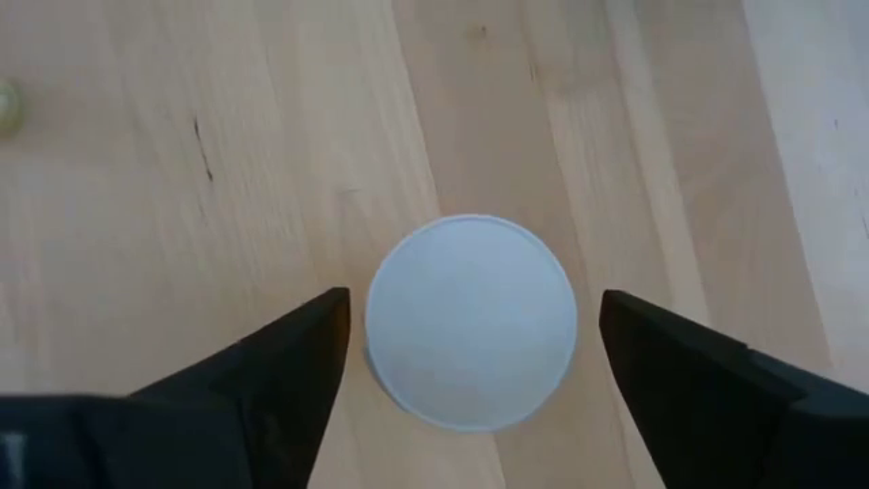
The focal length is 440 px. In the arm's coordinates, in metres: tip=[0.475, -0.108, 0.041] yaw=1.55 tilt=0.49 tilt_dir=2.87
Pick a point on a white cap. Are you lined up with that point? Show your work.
White cap: pixel (471, 310)
Going straight down, the gripper lands at: (476, 319)
Gap right in the picture: about -0.007 m
Gap up in the picture: about 0.003 m
Picture right, in the arm's axes = (cos(yaw), sin(yaw)) = (cos(1.55), sin(1.55)) = (0.021, 1.000)
Picture up, in the arm's axes = (-sin(yaw), cos(yaw)) = (-1.000, 0.021)
Move = gap right * picture right + gap up * picture up = -0.007 * (0.021, 1.000) + 0.003 * (-1.000, 0.021) = (-0.003, -0.007) m
Target = tip + move = (0.475, -0.108) + (-0.003, -0.007) = (0.472, -0.115) m
Distance to move = sqrt((-0.003)^2 + (-0.007)^2) = 0.008 m
Lined up (within 0.02 m)? 0.008 < 0.02, so yes
